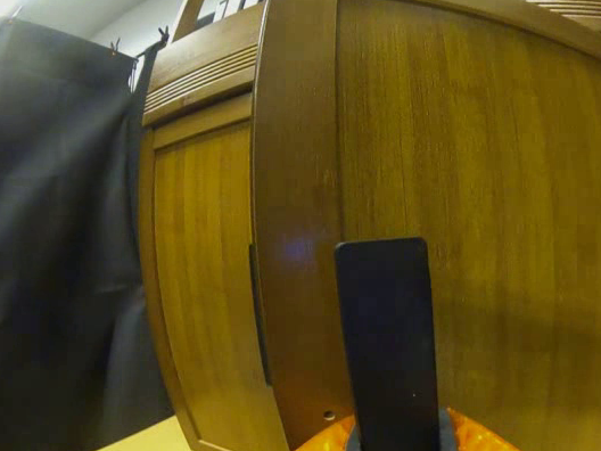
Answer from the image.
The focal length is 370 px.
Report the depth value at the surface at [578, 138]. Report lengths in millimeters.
~177 mm

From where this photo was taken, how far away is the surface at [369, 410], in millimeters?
~112 mm

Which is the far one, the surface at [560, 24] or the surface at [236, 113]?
the surface at [236, 113]

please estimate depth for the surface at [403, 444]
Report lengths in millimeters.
~106 mm

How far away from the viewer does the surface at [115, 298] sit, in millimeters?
~1099 mm

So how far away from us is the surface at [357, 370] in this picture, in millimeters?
~113 mm

